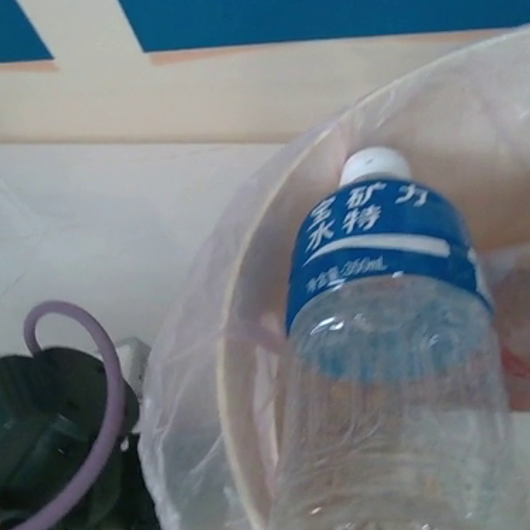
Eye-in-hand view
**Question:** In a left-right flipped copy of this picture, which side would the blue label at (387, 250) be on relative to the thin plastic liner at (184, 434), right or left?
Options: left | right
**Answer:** left

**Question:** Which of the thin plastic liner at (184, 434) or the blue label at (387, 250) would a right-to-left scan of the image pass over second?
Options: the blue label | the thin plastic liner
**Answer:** the thin plastic liner

